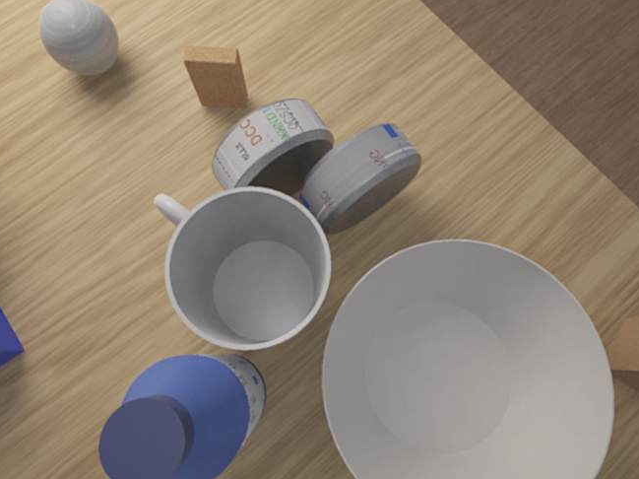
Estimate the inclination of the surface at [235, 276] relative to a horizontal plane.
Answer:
About 0 deg.
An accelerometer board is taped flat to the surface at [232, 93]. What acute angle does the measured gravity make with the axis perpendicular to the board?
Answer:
About 90 deg.
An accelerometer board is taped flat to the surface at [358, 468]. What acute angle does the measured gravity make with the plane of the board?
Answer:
About 24 deg.
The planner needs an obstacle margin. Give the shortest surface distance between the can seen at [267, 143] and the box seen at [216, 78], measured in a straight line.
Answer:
About 0.053 m.
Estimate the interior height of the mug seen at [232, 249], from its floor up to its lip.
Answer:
About 0.092 m.
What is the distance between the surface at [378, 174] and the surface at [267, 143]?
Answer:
About 0.070 m.
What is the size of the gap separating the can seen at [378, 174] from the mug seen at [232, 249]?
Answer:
About 0.011 m.
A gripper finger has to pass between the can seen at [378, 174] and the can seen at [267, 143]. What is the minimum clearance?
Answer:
About 0.013 m.
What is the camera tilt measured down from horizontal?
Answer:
About 75 deg.
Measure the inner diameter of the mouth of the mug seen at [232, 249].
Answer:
About 0.085 m.
